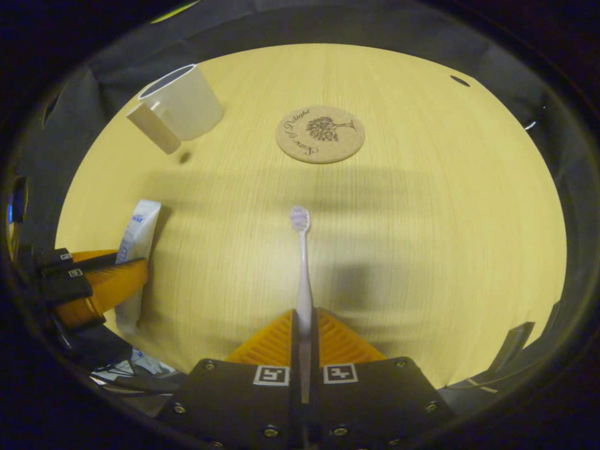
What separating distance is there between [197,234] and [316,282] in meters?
0.107

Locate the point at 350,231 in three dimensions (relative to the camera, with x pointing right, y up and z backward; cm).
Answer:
(3.7, -0.5, -14.4)

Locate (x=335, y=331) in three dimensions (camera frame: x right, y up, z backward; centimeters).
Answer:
(2.2, -7.4, -10.5)

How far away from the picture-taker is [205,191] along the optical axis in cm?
16.6

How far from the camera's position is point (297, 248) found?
0.145 m

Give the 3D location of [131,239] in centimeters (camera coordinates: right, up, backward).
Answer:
(-14.9, -1.3, -13.0)

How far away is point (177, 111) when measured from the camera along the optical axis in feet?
0.456

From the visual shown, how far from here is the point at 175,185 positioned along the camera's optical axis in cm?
17.2

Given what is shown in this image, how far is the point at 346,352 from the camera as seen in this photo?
0.083m

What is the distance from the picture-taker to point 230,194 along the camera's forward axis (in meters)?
0.162

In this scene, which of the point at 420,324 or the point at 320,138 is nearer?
the point at 420,324

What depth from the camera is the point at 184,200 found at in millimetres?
166

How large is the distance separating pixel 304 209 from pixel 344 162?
6.0cm

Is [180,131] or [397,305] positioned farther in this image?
[180,131]

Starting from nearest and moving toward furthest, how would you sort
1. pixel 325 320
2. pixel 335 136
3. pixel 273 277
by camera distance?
pixel 325 320 < pixel 273 277 < pixel 335 136

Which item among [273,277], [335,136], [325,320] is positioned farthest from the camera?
[335,136]

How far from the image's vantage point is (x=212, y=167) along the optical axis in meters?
0.173

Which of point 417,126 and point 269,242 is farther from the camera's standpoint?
point 417,126

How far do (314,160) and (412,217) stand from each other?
9.6 centimetres

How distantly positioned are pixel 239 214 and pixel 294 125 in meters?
0.109

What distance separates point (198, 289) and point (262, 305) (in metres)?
0.057

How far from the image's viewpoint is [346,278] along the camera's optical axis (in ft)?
0.444

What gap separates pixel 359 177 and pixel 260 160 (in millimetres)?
88
